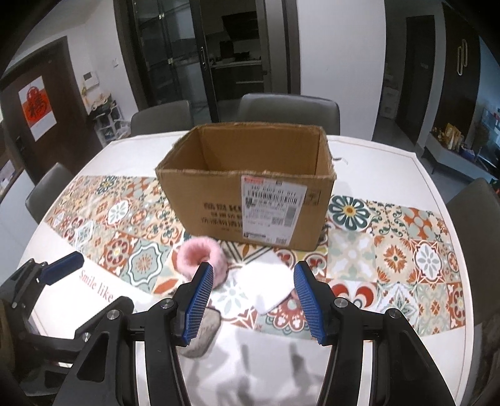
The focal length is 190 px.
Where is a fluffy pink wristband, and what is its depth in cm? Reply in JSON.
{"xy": [198, 250], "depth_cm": 27.8}
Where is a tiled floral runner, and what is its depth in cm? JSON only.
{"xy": [381, 255], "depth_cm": 27.7}
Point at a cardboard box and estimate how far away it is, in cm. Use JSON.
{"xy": [242, 182], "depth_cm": 21.4}
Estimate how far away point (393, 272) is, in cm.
25.3
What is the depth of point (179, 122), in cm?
69.9
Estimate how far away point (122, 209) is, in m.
0.420
